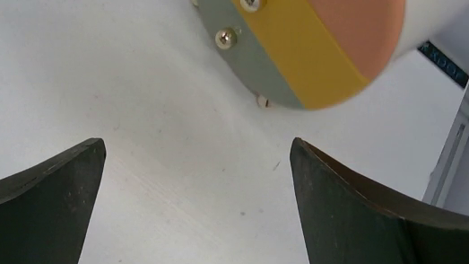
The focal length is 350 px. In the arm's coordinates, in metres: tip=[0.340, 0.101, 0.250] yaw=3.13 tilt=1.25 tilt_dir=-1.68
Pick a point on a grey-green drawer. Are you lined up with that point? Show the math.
Grey-green drawer: at (225, 0)
Going straight down, the gripper lands at: (142, 199)
Offset right in the picture: about 0.054 m
Offset up in the picture: about 0.178 m
Picture right, in the arm's axes = (cos(yaw), sin(yaw)) = (cos(3.13), sin(3.13)) = (-1.000, 0.012)
Picture up, in the arm's axes = (-sin(yaw), cos(yaw)) = (-0.012, -1.000)
Move = offset right * picture right + offset up * picture up = 0.054 * (-1.000, 0.012) + 0.178 * (-0.012, -1.000) = (-0.056, -0.177) m
Goal = tip + move = (0.340, 0.101) + (-0.056, -0.177) = (0.284, -0.076) m
Distance to move = sqrt((-0.056)^2 + (-0.177)^2) = 0.186 m
Lined up (within 0.02 m)? 0.186 >= 0.02, so no
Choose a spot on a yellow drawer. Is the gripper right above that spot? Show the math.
Yellow drawer: at (284, 33)
Going straight down, the gripper lands at: (142, 199)
Offset right in the picture: about 0.092 m
Offset up in the picture: about 0.124 m
Picture right, in the arm's axes = (cos(yaw), sin(yaw)) = (cos(3.13), sin(3.13)) = (-1.000, 0.012)
Picture up, in the arm's axes = (-sin(yaw), cos(yaw)) = (-0.012, -1.000)
Move = offset right * picture right + offset up * picture up = 0.092 * (-1.000, 0.012) + 0.124 * (-0.012, -1.000) = (-0.093, -0.123) m
Goal = tip + move = (0.340, 0.101) + (-0.093, -0.123) = (0.247, -0.022) m
Distance to move = sqrt((-0.093)^2 + (-0.123)^2) = 0.154 m
Lined up (within 0.02 m)? 0.154 >= 0.02, so no
